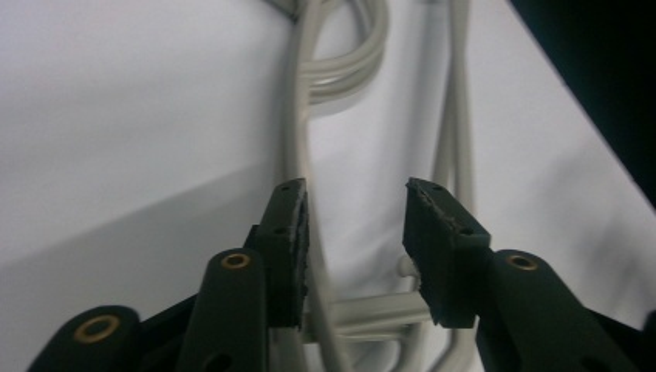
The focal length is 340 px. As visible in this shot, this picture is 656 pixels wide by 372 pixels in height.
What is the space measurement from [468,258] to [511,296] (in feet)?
0.05

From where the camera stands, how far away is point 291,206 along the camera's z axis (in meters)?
0.09

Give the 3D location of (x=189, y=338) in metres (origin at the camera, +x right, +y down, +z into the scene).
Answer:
(-0.021, 0.023, 0.051)

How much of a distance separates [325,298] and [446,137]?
155mm

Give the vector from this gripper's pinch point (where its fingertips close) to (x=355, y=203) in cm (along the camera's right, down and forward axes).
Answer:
(0.5, 0.2, 6.3)

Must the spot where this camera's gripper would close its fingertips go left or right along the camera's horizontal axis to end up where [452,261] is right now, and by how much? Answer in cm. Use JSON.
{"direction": "right", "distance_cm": 1.8}

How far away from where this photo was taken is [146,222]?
4.98 inches

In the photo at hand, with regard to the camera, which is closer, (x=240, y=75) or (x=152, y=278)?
(x=152, y=278)

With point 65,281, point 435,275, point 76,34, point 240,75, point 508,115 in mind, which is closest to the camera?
point 435,275

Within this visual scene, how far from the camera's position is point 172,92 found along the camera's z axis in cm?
15.0

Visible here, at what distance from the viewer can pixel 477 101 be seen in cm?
27.5

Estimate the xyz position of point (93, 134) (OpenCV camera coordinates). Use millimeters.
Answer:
(-90, -20, 129)

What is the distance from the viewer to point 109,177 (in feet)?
0.41

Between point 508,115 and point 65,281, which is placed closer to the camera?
point 65,281

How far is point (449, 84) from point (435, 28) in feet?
0.21

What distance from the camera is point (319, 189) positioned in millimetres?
169

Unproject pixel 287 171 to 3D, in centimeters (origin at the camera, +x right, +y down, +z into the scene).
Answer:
(-1.9, -0.7, 15.5)

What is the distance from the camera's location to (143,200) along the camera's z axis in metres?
0.13

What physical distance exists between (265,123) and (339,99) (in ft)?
0.17

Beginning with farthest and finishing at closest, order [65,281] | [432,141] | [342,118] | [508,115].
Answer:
[508,115], [432,141], [342,118], [65,281]

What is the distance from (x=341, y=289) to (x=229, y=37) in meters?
0.14

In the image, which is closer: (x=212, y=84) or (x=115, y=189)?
(x=115, y=189)

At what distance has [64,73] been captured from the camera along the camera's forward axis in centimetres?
13.1

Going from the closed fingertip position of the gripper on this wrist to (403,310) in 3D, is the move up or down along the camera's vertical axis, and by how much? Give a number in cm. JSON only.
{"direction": "down", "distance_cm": 4.1}

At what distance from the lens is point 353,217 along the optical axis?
17.3 centimetres

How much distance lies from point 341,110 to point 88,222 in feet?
0.44

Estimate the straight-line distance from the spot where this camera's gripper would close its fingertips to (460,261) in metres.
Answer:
0.04
